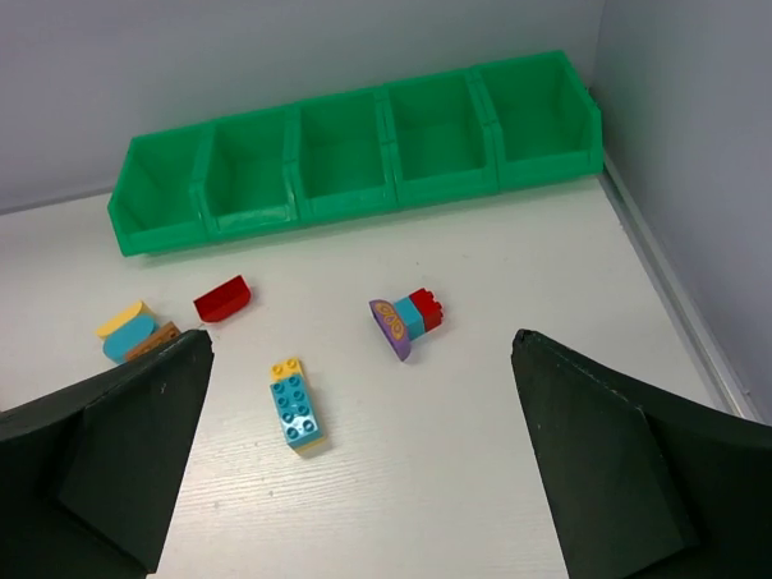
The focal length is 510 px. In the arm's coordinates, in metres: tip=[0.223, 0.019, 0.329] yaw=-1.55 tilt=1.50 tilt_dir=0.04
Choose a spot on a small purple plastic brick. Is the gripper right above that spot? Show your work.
Small purple plastic brick: at (386, 317)
Spot straight below the gripper: (439, 533)
Error right in the picture: about -0.034 m
Error up in the picture: about 0.193 m
Picture right, in the arm's axes = (cos(yaw), sin(yaw)) = (cos(-1.55), sin(-1.55)) = (0.021, -1.000)
Picture up, in the arm's axes = (-sin(yaw), cos(yaw)) = (1.000, 0.021)
Move = error right * picture right + error up * picture up = -0.034 * (0.021, -1.000) + 0.193 * (1.000, 0.021) = (0.192, 0.038) m
Goal = tip + move = (0.223, 0.019) + (0.192, 0.038) = (0.415, 0.057) m
Length of the move = sqrt(0.192^2 + 0.038^2) = 0.196 m
Lined up (within 0.02 m)? 0.196 >= 0.02, so no
